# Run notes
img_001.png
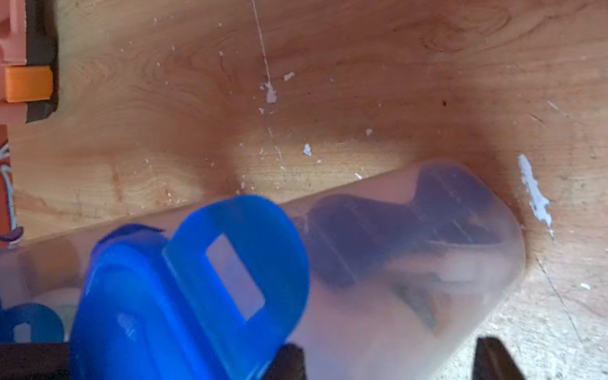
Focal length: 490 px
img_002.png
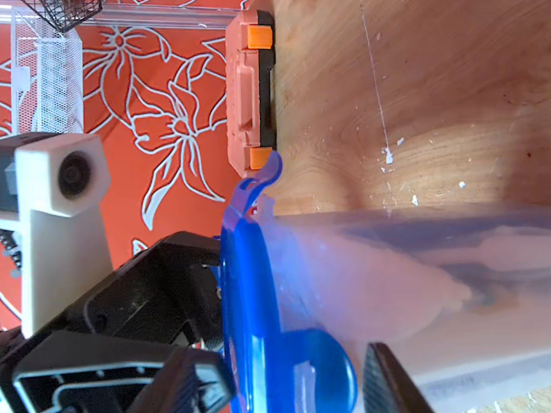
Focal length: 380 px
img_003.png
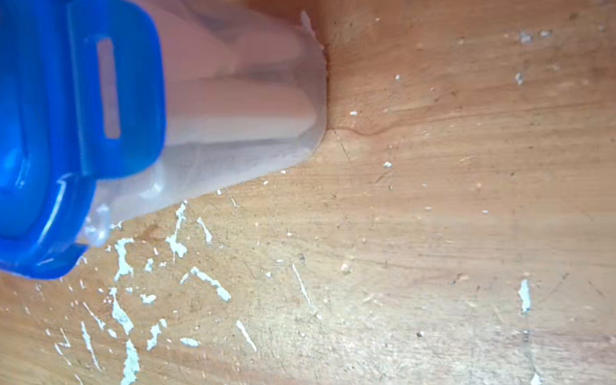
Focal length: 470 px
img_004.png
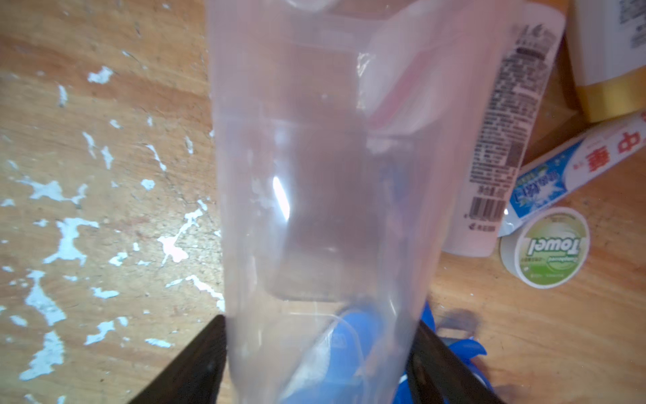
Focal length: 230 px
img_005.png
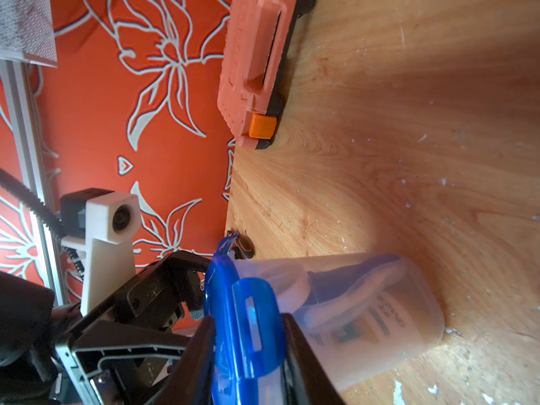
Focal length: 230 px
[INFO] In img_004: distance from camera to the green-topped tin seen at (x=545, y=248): 13 cm.
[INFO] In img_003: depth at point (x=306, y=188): 24 cm.
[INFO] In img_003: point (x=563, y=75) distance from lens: 18 cm.
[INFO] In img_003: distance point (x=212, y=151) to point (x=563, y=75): 13 cm.
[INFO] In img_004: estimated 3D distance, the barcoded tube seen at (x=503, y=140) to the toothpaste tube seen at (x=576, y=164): 6 cm.
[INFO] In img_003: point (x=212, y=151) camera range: 16 cm.
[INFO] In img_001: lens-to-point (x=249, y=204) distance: 14 cm.
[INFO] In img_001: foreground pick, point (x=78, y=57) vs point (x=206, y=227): Point (x=206, y=227).
